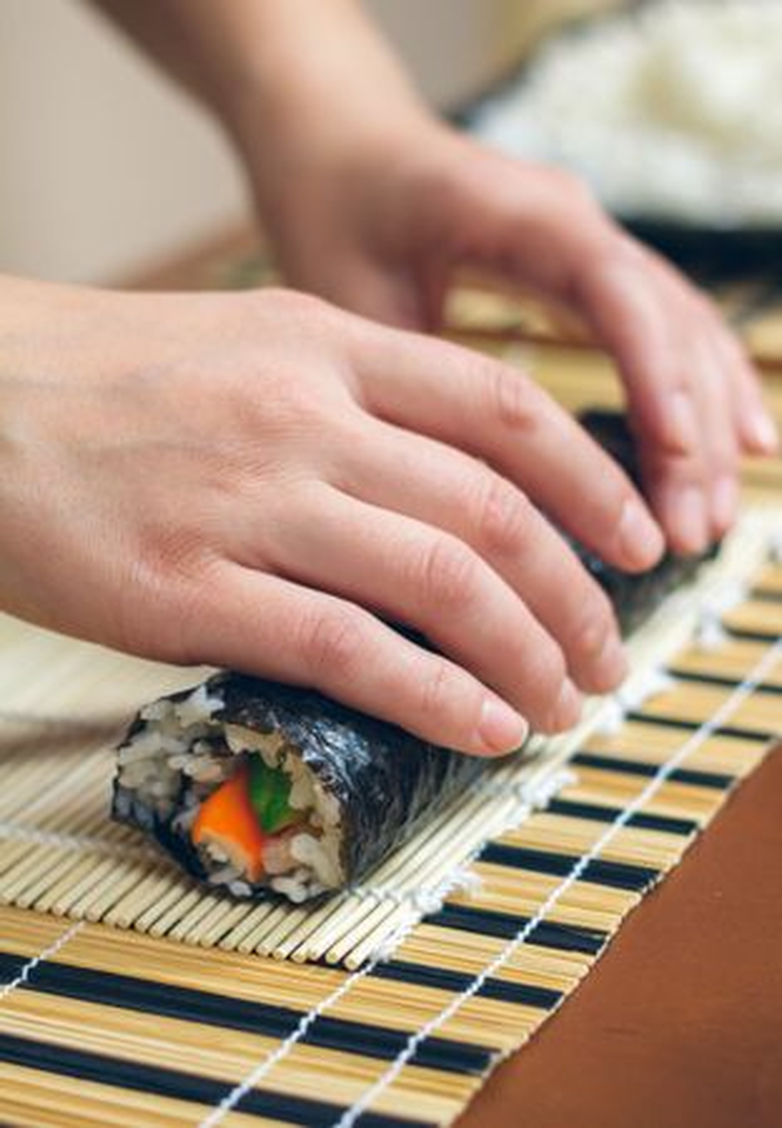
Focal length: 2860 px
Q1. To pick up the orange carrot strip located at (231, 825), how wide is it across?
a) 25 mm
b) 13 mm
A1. b

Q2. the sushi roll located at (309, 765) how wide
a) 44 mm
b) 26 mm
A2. a

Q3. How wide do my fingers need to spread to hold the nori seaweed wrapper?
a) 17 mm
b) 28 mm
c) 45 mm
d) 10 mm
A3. c

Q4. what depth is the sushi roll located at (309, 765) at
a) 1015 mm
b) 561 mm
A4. b

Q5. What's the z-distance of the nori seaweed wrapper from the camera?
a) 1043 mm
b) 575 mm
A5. b

